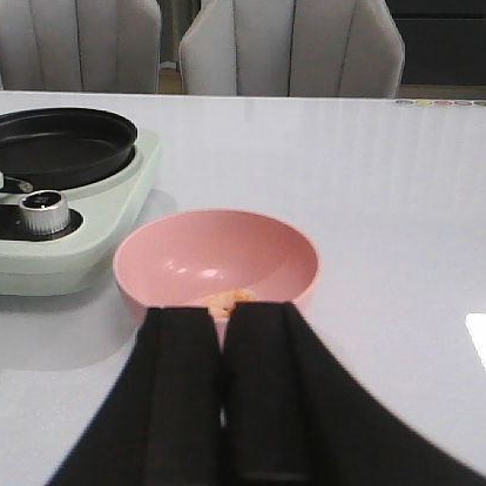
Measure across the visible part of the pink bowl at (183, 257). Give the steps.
Physical size ≈ 13.1 cm
Edges: (114, 268), (317, 255)
Size in pixels = sqrt((317 - 114)^2 + (268 - 255)^2) = 203 px
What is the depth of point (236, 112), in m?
0.831
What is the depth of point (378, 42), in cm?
119.0
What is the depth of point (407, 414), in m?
0.329
